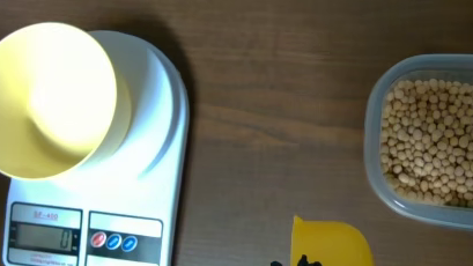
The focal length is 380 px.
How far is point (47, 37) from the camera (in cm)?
28.6
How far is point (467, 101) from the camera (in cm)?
27.5
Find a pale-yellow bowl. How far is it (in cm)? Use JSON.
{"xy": [47, 97], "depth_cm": 31.9}
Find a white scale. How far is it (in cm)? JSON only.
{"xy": [89, 231], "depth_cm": 32.4}
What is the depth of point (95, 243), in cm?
32.3
